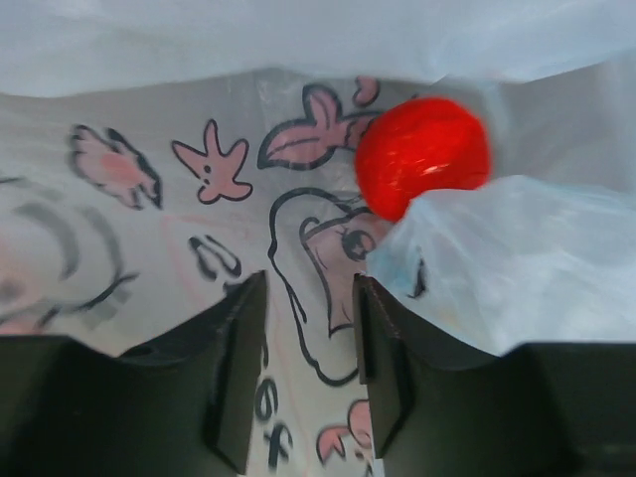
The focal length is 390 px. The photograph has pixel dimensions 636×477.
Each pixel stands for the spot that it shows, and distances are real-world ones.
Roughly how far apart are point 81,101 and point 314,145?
0.508 feet

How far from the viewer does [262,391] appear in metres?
0.302

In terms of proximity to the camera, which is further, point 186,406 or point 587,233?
point 587,233

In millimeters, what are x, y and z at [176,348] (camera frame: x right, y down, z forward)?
(-28, 22, 77)

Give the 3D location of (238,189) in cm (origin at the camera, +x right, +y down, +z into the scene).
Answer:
(-5.6, -3.3, 26.7)

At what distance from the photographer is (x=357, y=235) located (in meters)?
0.270

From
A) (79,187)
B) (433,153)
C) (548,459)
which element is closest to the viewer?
(548,459)

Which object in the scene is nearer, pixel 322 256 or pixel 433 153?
pixel 433 153

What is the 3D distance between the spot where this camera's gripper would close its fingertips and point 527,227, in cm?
9.3

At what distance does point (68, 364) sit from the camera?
0.115 ft

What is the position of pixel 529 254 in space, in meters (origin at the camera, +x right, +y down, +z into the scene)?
(0.087, 0.007, 0.160)

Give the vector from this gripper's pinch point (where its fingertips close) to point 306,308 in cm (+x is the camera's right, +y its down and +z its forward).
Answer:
(-0.7, 3.4, 13.8)

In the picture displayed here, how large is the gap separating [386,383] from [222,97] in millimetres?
224

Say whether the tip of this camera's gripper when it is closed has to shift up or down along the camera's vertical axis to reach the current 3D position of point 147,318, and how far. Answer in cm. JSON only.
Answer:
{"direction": "down", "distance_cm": 4.2}

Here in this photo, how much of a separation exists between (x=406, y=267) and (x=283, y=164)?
115mm

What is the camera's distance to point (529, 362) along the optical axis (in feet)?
0.110

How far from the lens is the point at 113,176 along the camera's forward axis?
0.865 feet

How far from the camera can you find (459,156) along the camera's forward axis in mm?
203

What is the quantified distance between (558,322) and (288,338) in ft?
0.609

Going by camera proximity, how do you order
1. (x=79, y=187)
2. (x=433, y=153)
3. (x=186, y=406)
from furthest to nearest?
1. (x=79, y=187)
2. (x=433, y=153)
3. (x=186, y=406)

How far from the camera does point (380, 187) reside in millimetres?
217

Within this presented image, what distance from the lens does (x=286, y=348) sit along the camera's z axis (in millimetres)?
294

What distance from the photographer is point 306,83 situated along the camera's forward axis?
0.252 m

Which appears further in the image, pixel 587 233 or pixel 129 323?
pixel 129 323

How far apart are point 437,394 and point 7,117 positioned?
31.7cm

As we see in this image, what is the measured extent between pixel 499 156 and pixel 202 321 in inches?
9.29

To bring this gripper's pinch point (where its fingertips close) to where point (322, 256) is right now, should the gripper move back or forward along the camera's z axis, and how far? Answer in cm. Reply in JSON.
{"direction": "forward", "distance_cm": 12.8}
